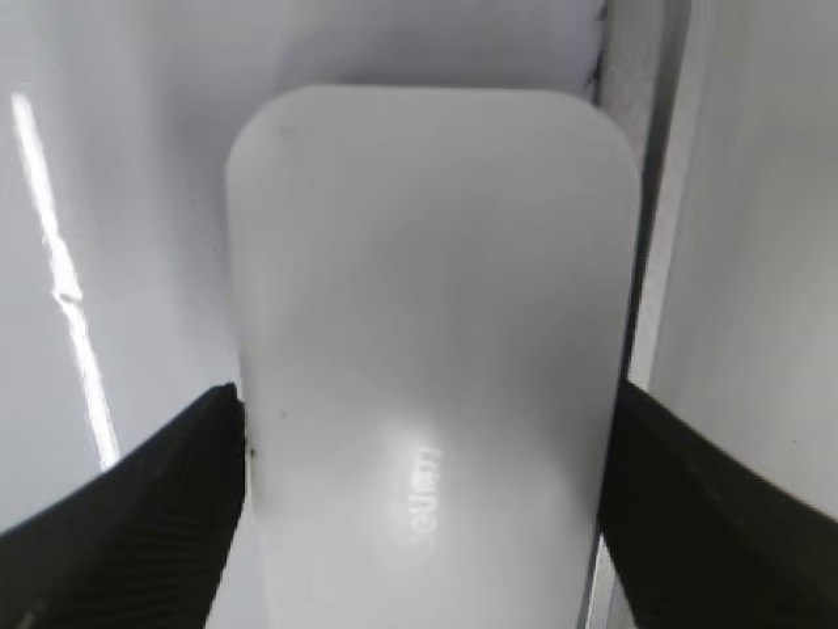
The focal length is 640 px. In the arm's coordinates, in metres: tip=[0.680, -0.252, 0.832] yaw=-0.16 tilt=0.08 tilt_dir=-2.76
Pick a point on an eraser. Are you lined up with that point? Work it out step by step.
Eraser: at (427, 408)
Spot straight below the gripper: (415, 425)
Gap right in the image ≈ 0.002 m
Gap up in the image ≈ 0.012 m
Image right, in the arm's axes = (cos(yaw), sin(yaw)) = (cos(-0.16), sin(-0.16)) = (0.987, -0.159)
Image up, in the arm's axes = (-sin(yaw), cos(yaw)) = (0.159, 0.987)
Move = gap right × image right + gap up × image up = 0.002 × (0.987, -0.159) + 0.012 × (0.159, 0.987) = (0.004, 0.012) m
New position = tip + move = (0.680, -0.252) + (0.004, 0.012) = (0.684, -0.240) m
Distance to move = √(0.004² + 0.012²) = 0.013 m
Lined up (within 0.02 m)? 0.013 < 0.02, so yes
